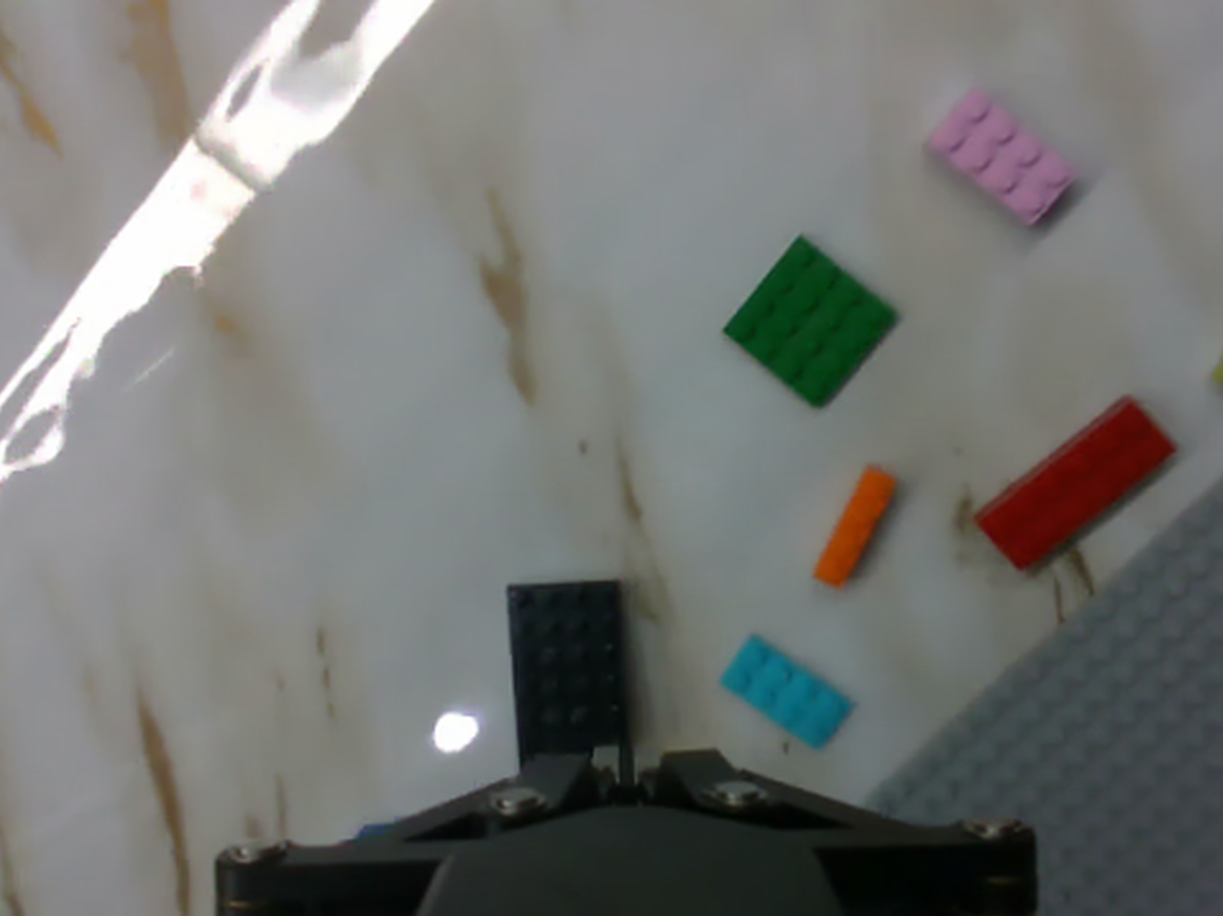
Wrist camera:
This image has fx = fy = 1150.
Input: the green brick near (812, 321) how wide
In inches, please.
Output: About 1.3 inches across.
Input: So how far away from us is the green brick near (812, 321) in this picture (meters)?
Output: The depth is 0.293 meters.
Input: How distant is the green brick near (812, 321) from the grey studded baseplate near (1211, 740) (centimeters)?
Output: It's about 14.6 centimeters.
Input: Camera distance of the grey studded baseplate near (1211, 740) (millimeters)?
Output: Looks like 294 millimeters.
